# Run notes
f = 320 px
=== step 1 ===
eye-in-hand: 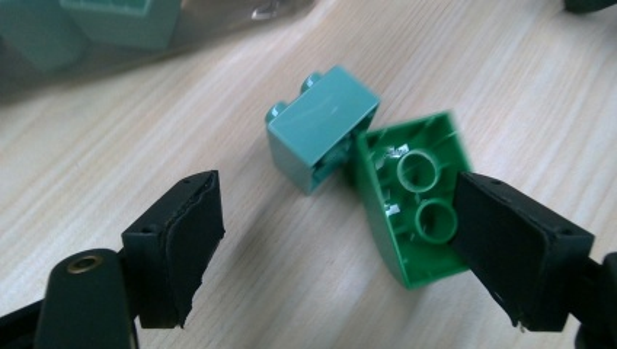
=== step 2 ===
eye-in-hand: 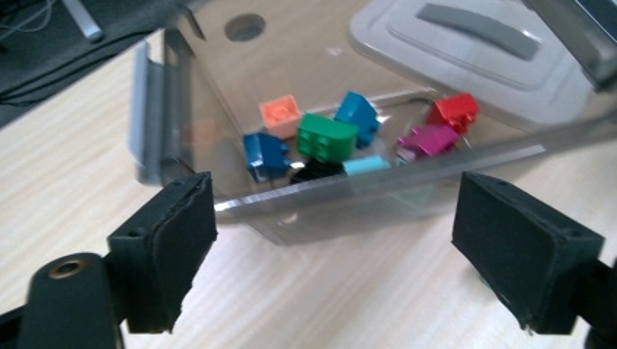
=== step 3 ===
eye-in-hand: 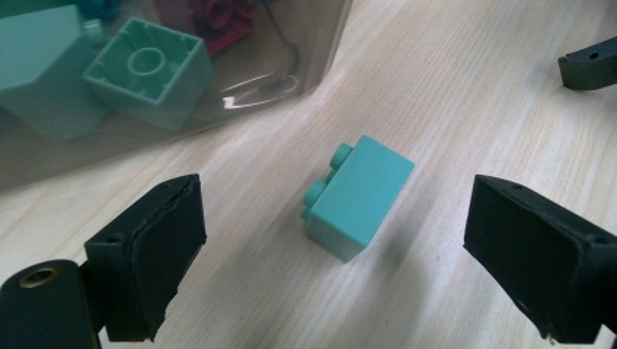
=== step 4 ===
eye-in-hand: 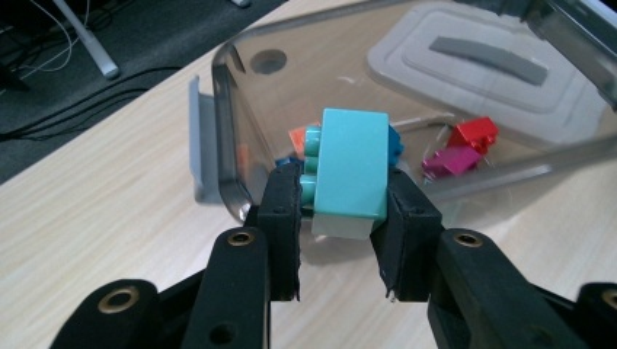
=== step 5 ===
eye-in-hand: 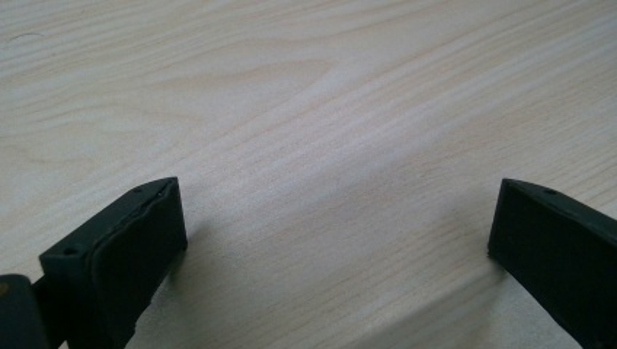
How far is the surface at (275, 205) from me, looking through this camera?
approximately 10.3 cm

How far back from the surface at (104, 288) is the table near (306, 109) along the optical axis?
approximately 6.2 cm

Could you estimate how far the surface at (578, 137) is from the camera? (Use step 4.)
approximately 28.6 cm

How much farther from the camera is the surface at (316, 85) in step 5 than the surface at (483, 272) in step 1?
4.6 cm

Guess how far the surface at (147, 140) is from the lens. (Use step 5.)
approximately 11.4 cm

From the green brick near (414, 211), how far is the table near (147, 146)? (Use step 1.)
approximately 10.3 cm

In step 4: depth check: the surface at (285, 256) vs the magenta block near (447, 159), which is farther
the magenta block near (447, 159)

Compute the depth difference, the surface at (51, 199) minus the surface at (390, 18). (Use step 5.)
approximately -3.7 cm

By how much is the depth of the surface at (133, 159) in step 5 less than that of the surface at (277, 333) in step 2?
11.6 cm

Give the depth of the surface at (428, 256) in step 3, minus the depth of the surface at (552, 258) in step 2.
5.6 cm

